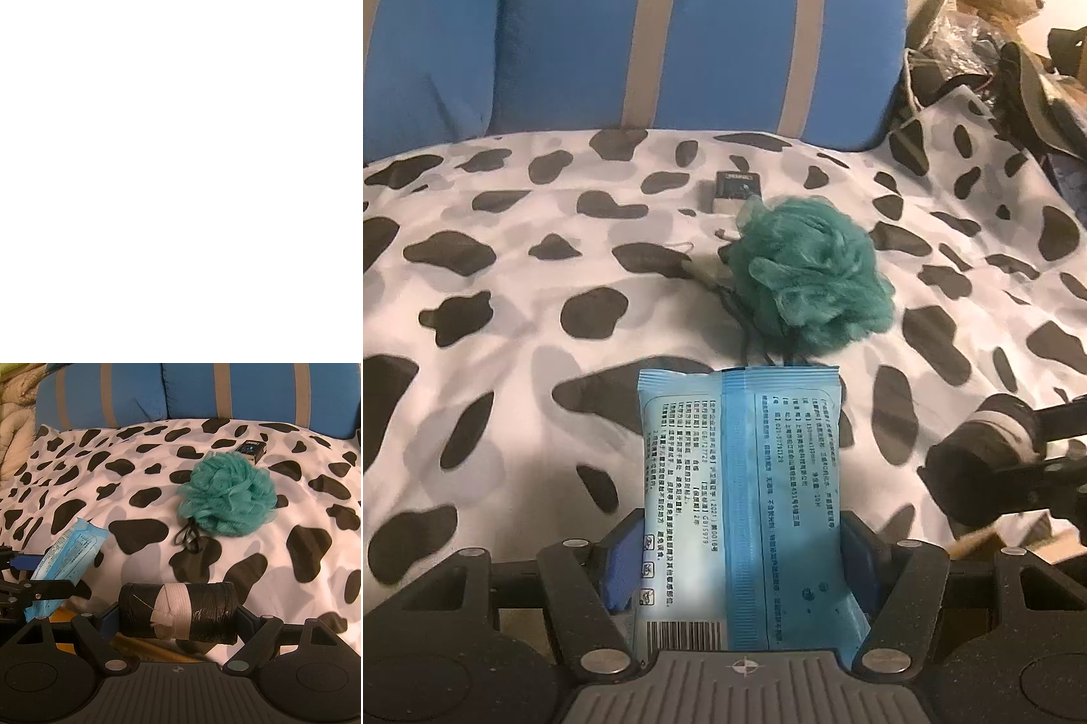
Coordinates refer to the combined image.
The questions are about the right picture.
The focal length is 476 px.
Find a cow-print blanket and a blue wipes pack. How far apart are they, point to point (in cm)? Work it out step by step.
Cow-print blanket: at (429, 274), depth: about 31.3 cm
Blue wipes pack: at (743, 503), depth: about 14.0 cm
Gap across the image: about 29.2 cm
Depth gap = 31.3 - 14.0 = 17.3 cm
Straight-line distance = sqrt(gap across the image^2 + depth gap^2) = sqrt(29.2^2 + 17.3^2) = 33.9 cm
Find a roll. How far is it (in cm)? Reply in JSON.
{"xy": [985, 458], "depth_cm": 17.7}
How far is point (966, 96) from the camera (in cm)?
55.4
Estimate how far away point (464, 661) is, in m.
0.056
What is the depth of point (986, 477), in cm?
17.5
